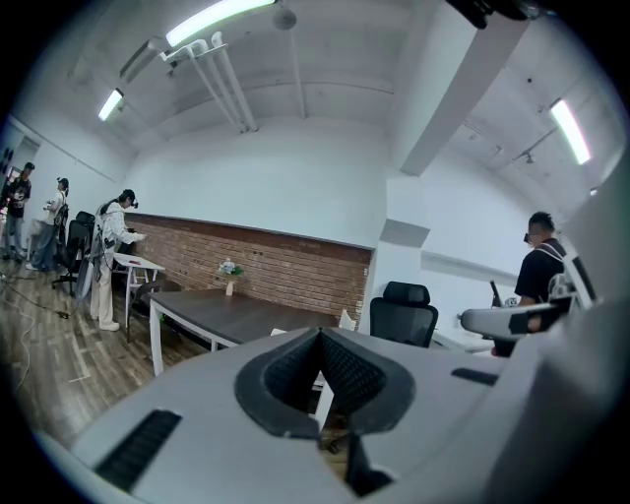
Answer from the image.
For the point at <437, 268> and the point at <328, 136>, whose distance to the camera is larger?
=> point at <328, 136>
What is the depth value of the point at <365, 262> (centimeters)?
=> 138
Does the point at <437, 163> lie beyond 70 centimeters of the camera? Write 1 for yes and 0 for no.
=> 1
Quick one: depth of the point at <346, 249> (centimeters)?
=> 141
